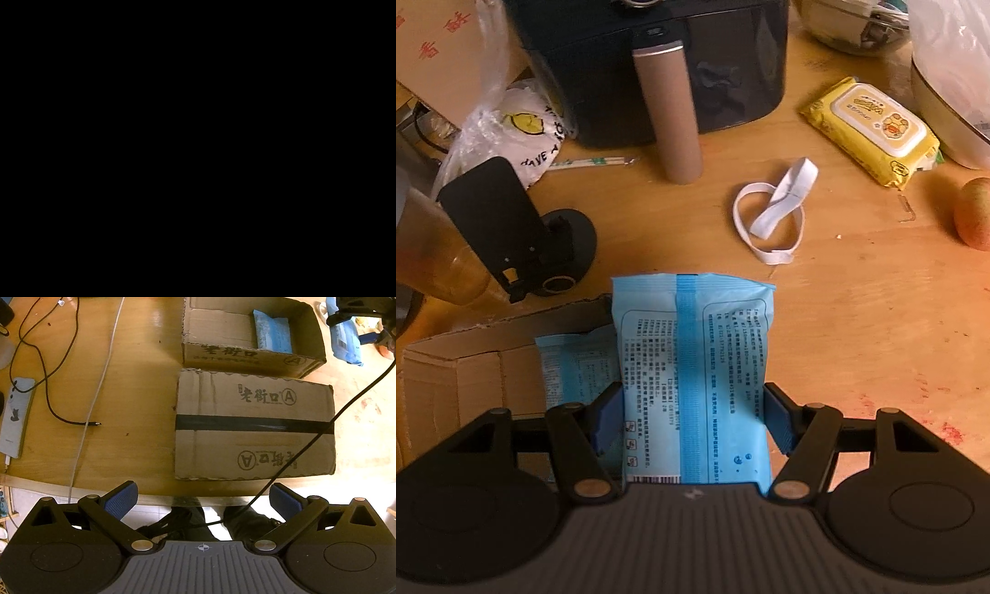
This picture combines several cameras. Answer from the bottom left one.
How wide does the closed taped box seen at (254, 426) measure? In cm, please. 12.8 cm
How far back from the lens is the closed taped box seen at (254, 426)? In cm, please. 24.5 cm
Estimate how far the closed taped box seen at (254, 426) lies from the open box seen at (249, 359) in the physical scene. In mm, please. 116 mm
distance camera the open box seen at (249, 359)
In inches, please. 11.6 in
